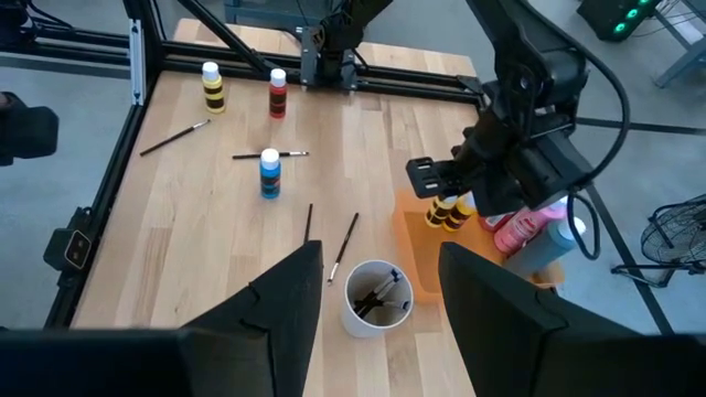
How far off is the cup at (371,271) from whoever took this picture?
a) 18.5in
b) 27.7in
c) 41.6in
-> a)
The cup at (371,271) - up or down from the gripper's centerline in the wrist image?
a) up
b) down
-> b)
